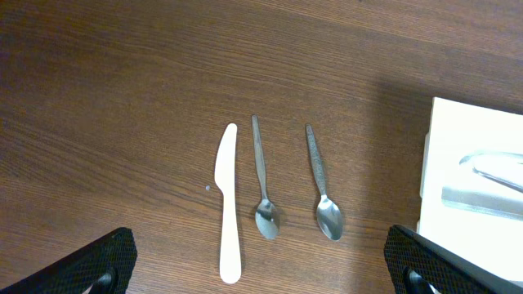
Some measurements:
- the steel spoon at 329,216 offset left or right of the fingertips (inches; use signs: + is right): 3
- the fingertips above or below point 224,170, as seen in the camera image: below
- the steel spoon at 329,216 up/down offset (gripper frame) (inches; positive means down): 5
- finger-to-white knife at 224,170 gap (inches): 8
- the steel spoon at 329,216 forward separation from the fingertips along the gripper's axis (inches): 6
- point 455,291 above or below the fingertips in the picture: below
